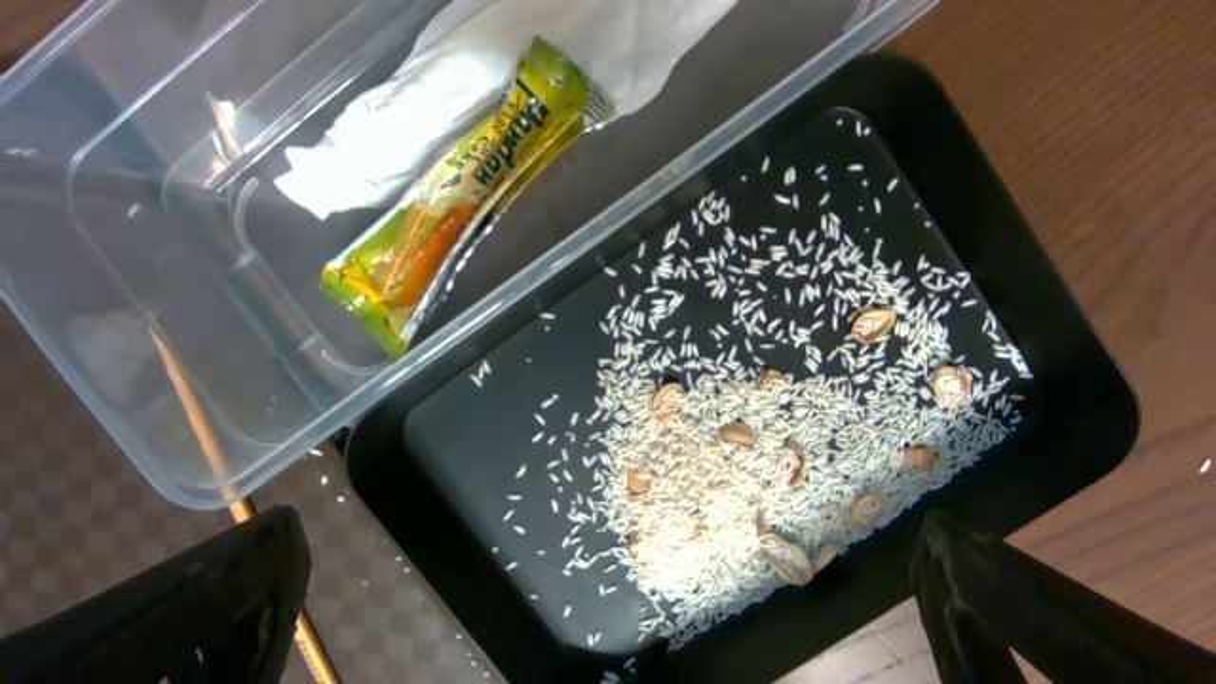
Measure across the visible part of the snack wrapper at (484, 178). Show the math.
True size ≈ 13.4 cm
Endpoints: (358, 316), (582, 74)
Apparent size = √((582 − 358)² + (316 − 74)²) = 330 px
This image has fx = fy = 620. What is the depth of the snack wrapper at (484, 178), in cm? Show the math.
Depth = focal length × true size ÷ apparent size = 620 × 13.4 ÷ 330 = 25.2 cm
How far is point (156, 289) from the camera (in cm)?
21.8
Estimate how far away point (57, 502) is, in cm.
29.2
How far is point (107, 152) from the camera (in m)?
0.211
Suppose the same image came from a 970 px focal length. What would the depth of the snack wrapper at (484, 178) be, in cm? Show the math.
Depth = focal length × true size ÷ apparent size = 970 × 13.4 ÷ 330 = 39.4 cm
